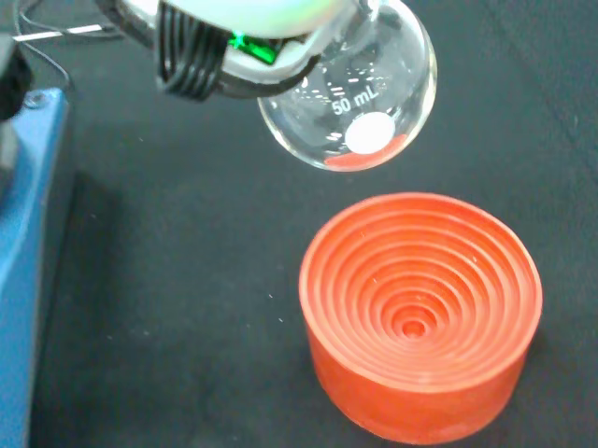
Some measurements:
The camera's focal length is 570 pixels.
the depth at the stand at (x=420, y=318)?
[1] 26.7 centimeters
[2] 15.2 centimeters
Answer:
1
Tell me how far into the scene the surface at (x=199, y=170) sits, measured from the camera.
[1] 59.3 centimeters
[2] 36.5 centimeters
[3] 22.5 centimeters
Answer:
2
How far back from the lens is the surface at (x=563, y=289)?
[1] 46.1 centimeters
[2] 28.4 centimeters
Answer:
2
